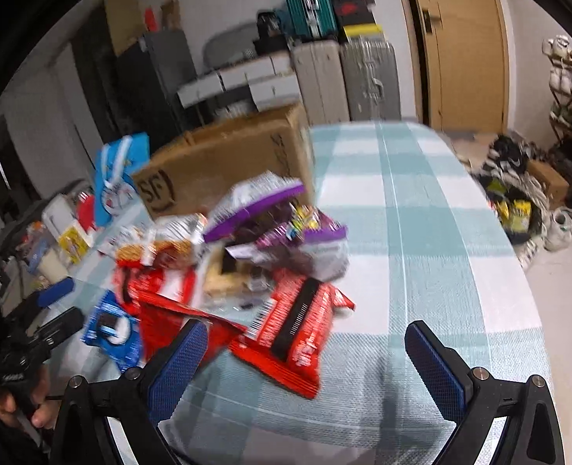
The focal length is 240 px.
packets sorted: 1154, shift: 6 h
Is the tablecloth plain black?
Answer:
No, it has a pale blue and white check pattern.
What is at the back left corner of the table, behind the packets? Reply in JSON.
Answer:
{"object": "cardboard box"}
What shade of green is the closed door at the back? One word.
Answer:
Brown
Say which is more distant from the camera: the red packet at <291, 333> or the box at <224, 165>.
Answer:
box
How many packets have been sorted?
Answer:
1154 packets have been sorted.
